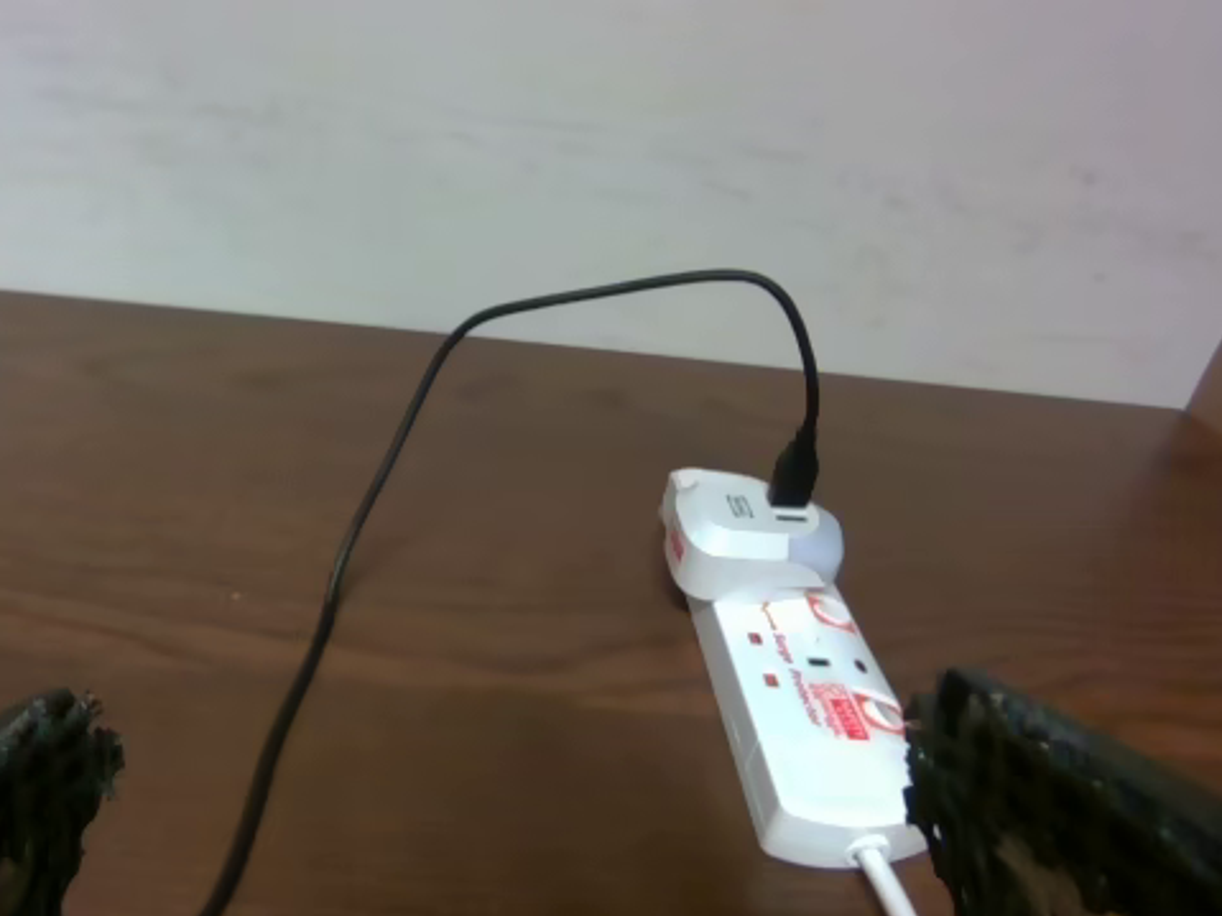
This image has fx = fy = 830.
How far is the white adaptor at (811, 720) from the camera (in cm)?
31.6
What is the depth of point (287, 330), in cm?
59.9
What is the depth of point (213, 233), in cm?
59.3
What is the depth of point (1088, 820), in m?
0.065
